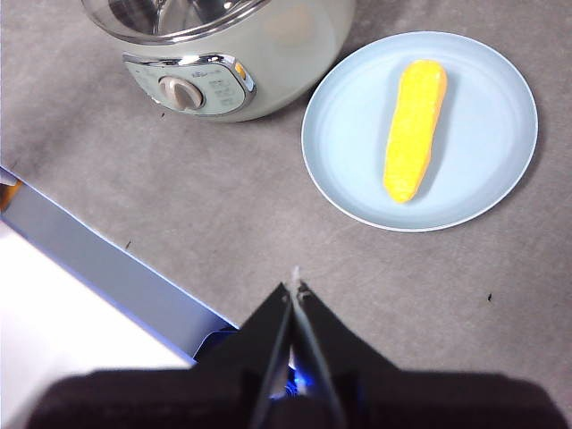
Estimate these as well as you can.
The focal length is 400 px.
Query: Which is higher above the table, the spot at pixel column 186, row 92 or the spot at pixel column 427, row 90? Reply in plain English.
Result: It's the spot at pixel column 186, row 92.
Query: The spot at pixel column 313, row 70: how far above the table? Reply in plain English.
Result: It's 1.6 inches up.
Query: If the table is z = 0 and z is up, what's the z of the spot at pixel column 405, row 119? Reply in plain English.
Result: Its height is 1.4 inches.
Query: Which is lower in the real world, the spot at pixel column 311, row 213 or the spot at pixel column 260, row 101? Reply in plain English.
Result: It's the spot at pixel column 311, row 213.
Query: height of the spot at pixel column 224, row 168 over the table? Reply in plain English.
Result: It's 0.0 inches up.
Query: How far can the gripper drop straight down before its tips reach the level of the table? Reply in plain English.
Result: The tips are 8.8 inches up.
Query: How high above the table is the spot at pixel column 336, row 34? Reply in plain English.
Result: Its height is 1.9 inches.
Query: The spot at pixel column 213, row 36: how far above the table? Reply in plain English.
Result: It's 5.0 inches up.
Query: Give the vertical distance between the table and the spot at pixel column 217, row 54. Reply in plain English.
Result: Its height is 4.4 inches.
